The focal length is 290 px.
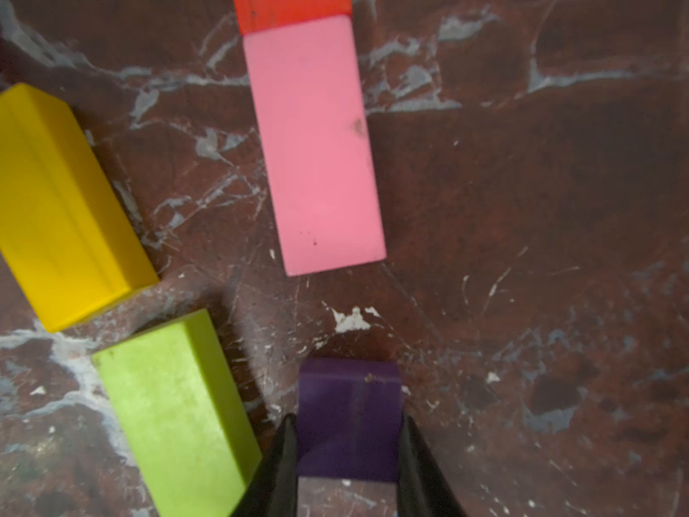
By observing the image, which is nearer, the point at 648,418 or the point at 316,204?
the point at 316,204

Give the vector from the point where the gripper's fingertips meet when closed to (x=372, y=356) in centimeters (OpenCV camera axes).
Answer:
(0.9, -2.0, 0.4)

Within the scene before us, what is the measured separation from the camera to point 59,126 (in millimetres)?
84

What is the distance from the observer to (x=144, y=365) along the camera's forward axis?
3.35 inches

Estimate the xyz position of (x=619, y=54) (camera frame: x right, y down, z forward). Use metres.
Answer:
(0.085, -0.059, 0.089)

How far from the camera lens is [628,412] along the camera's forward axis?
0.100 metres

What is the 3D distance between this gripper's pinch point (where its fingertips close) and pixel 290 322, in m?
0.037

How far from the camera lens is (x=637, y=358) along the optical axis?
9.9 cm

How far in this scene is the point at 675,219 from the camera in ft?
0.309

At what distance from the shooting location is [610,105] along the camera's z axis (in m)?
0.091

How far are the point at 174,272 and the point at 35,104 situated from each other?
5.5 cm

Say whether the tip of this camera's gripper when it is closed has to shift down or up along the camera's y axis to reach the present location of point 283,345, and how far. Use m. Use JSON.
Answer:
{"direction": "up", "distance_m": 0.024}

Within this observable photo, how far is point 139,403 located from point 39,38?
0.109 meters

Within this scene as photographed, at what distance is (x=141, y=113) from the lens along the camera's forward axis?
92 millimetres

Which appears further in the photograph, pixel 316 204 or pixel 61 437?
pixel 61 437

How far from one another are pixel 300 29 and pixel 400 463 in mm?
112

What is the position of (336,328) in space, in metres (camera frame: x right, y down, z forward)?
(-0.003, 0.022, 0.098)

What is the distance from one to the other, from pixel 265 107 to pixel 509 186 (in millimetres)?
77

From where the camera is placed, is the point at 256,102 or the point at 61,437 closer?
the point at 256,102

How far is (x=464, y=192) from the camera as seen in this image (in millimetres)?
93

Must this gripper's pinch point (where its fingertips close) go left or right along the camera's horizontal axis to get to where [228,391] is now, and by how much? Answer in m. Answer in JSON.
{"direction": "left", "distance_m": 0.038}

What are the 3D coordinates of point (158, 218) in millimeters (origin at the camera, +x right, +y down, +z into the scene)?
(-61, -12, 95)

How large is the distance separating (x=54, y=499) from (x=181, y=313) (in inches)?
3.23

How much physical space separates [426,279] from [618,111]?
77 mm

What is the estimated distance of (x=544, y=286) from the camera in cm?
9.6
